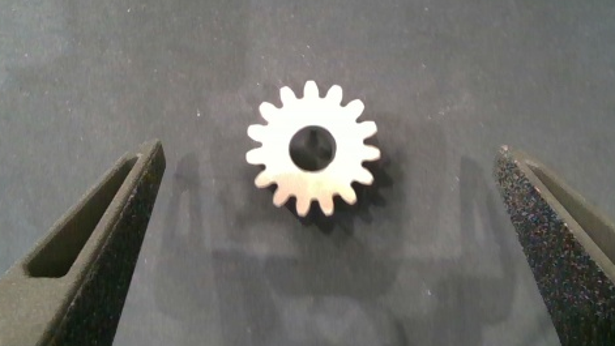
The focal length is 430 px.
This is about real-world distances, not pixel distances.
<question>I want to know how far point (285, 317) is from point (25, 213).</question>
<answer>roughly 106 millimetres</answer>
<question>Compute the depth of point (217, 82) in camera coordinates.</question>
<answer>roughly 157 millimetres</answer>
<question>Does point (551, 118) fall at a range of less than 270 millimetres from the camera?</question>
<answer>yes</answer>
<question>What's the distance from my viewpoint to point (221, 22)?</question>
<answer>roughly 156 millimetres</answer>
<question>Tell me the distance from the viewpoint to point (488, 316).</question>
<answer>roughly 165 millimetres</answer>
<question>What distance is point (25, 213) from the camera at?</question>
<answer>roughly 156 millimetres</answer>
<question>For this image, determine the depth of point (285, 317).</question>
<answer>roughly 162 millimetres</answer>
